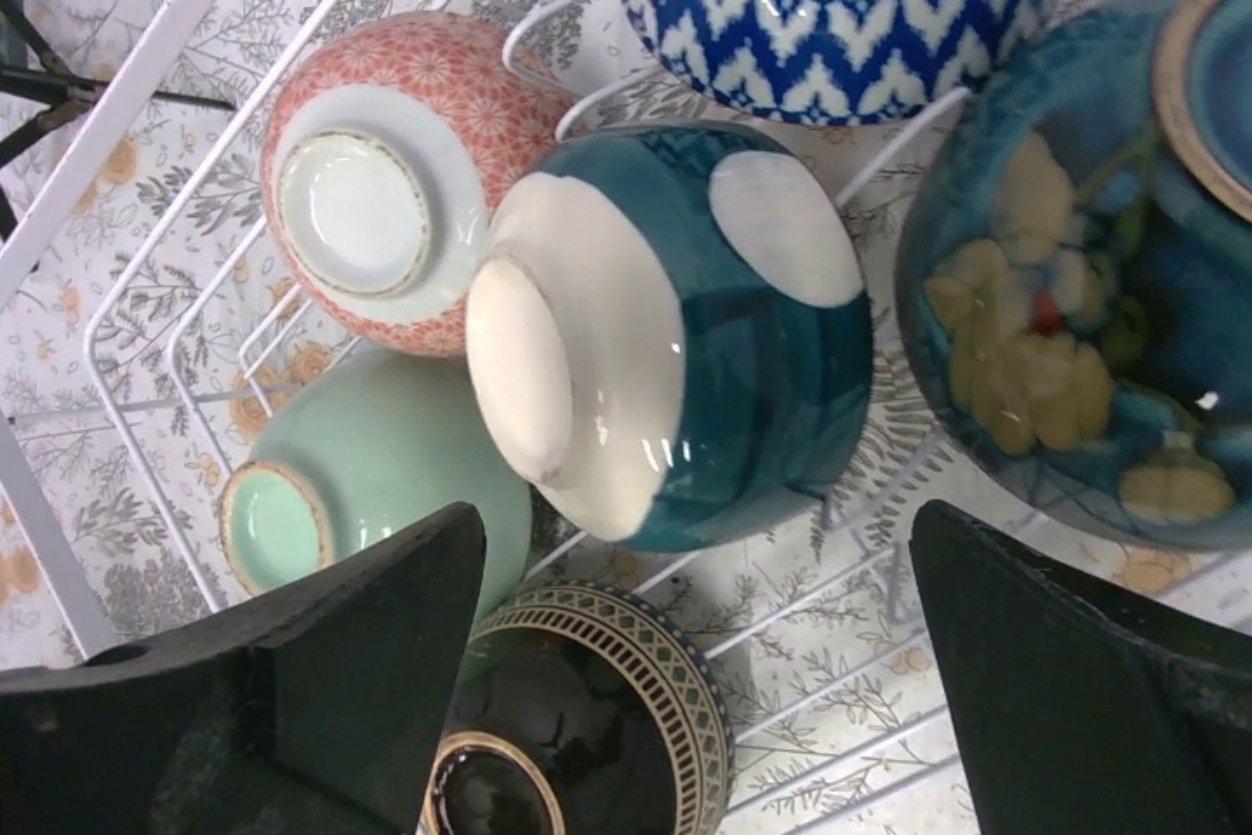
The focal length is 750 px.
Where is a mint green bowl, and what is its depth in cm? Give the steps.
Position in the image: (372, 451)
Endpoints: (242, 464), (529, 495)
Apparent span = sqrt((529 - 242)^2 + (495 - 464)^2) = 289 px
Actual span: about 9.3 cm
Distance from the camera = focal length * actual span / apparent span = 750 * 9.3 / 289 = 24.1 cm
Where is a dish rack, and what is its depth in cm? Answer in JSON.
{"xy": [19, 482], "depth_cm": 25.7}
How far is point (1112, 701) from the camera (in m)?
0.077
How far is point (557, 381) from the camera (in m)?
0.165
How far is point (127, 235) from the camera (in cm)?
39.8
